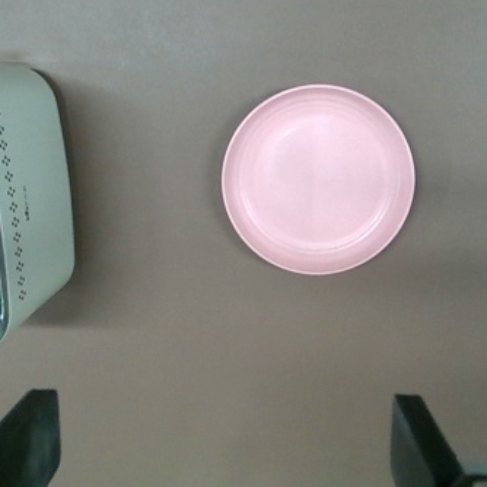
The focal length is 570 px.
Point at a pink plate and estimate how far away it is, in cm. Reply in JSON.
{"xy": [318, 168], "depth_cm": 60.6}
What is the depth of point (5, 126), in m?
0.475
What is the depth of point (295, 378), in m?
0.656
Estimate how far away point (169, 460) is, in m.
0.686
